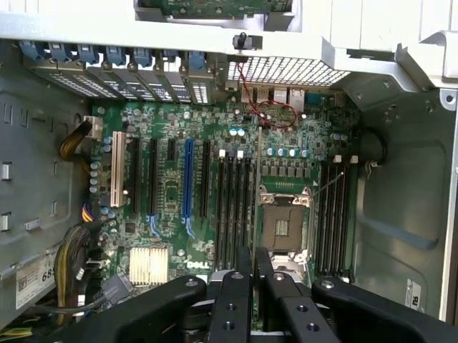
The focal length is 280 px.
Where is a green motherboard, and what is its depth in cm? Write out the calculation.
Location: (215, 181)
Opposite edges: (91, 197), (322, 189)
Size in pixels = √((322 − 91)² + (197 − 189)²) = 231 px
True size ≈ 27.7 cm
Depth = focal length × true size / size in pixels = 280 × 27.7 / 231 = 33.6 cm
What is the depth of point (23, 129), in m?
0.225
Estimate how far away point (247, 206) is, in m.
0.339
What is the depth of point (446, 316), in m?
0.209
